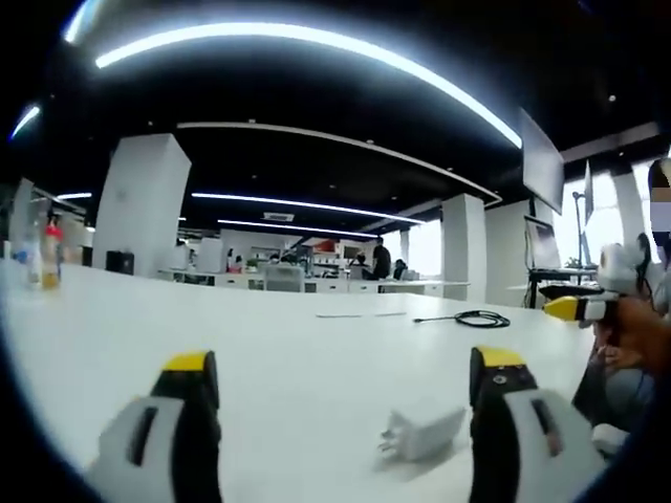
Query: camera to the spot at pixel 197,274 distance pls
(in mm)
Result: 2089 millimeters.
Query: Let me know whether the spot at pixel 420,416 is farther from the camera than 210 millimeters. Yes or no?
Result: No
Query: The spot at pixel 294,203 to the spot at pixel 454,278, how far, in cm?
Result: Approximately 396.8 centimeters.
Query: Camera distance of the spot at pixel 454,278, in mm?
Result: About 4218 millimeters from the camera.
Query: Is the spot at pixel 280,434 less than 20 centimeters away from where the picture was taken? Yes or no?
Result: Yes
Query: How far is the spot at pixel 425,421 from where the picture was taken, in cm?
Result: About 9.7 centimeters from the camera.
